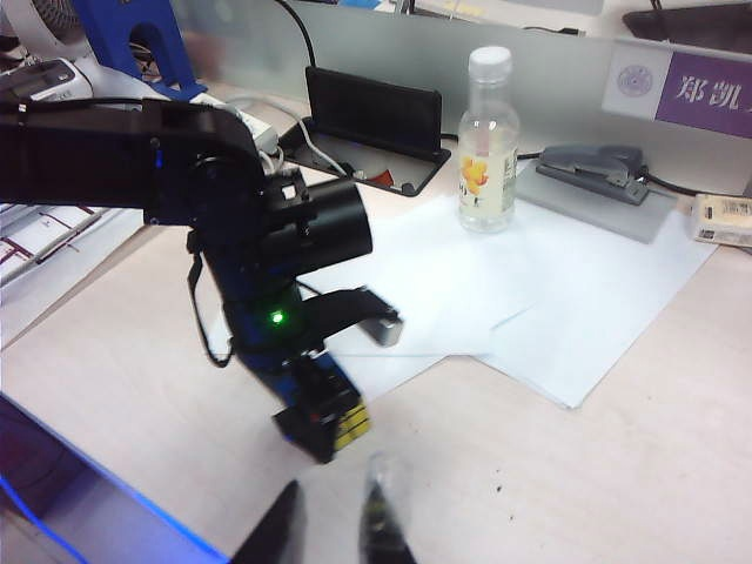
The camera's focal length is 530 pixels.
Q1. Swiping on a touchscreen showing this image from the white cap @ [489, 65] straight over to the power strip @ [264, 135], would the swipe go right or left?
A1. Left.

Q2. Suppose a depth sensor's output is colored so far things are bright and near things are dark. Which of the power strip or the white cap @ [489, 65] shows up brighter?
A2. The power strip.

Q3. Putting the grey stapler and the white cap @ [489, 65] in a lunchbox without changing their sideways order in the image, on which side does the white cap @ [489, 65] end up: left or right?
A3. Left.

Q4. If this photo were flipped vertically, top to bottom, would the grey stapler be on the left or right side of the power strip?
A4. Right.

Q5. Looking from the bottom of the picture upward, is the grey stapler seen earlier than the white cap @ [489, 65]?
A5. Yes.

